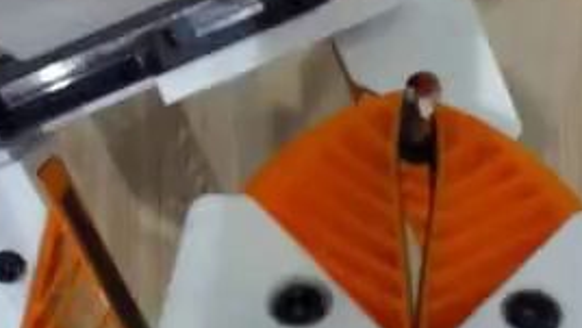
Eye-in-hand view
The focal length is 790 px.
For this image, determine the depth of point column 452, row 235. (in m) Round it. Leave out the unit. 0.16
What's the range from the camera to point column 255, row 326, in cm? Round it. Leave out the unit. 13
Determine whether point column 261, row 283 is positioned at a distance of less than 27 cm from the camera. yes
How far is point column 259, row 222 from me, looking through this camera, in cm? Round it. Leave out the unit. 16
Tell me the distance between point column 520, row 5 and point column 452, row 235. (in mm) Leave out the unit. 253
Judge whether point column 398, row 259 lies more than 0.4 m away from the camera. no
